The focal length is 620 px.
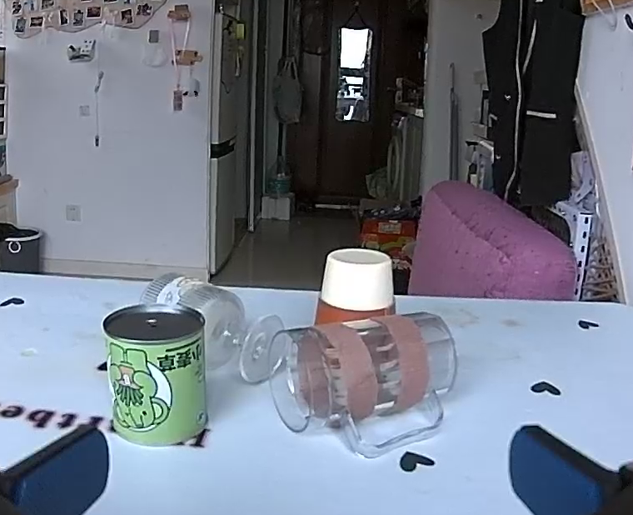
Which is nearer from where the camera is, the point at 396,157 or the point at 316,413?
the point at 316,413

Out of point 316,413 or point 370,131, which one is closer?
point 316,413

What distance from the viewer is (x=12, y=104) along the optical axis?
2.89 metres

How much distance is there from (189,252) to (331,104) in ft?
6.86

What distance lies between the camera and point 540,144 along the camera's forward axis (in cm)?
107.8

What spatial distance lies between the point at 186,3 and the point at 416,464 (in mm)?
2798

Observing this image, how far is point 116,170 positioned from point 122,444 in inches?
108.76

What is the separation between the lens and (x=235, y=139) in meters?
3.45

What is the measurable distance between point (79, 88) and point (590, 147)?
262.4 cm

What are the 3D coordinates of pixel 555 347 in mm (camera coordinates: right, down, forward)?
(248, 93, 607)

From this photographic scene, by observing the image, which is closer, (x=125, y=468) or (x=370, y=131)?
(x=125, y=468)

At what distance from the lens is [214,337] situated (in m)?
0.52

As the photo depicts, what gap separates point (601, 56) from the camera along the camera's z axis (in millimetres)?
872

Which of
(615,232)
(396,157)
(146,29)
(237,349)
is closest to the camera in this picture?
(237,349)

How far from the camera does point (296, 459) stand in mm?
414

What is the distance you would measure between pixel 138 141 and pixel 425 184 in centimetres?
143.7

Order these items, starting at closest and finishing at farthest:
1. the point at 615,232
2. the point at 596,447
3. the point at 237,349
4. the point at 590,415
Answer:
the point at 596,447 → the point at 590,415 → the point at 237,349 → the point at 615,232

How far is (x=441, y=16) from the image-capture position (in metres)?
2.71

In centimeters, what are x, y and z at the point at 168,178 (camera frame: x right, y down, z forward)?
(-72.5, -38.9, 297.9)

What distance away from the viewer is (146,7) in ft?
9.05

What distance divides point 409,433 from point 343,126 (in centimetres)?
441.6

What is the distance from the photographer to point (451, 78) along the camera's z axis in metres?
2.69

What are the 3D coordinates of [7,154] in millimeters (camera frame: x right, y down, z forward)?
(-1625, -553, 2959)
